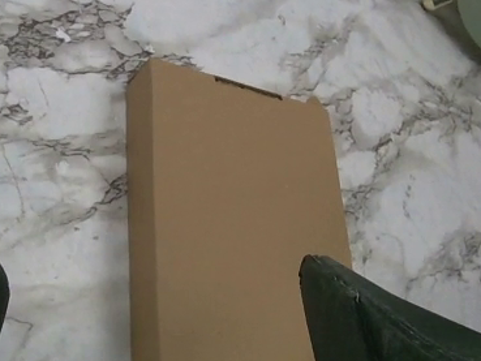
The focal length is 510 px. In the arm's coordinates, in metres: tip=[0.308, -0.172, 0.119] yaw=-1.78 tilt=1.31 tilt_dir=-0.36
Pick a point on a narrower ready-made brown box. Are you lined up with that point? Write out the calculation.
Narrower ready-made brown box: at (235, 194)
Going straight down, the gripper lands at: (46, 322)
Gap right in the picture ~ 0.085 m
Gap up in the picture ~ 0.068 m
Picture right, in the arm's axes = (cos(yaw), sin(yaw)) = (cos(-1.78), sin(-1.78)) = (-0.208, -0.978)
Picture up, in the arm's axes = (-sin(yaw), cos(yaw)) = (0.978, -0.208)
Move = gap right * picture right + gap up * picture up = 0.085 * (-0.208, -0.978) + 0.068 * (0.978, -0.208) = (0.049, -0.097) m
Target = tip + move = (0.308, -0.172) + (0.049, -0.097) = (0.357, -0.269) m
Length of the move = sqrt(0.049**2 + (-0.097)**2) = 0.109 m
Lined up (within 0.02 m)? 0.109 >= 0.02, so no
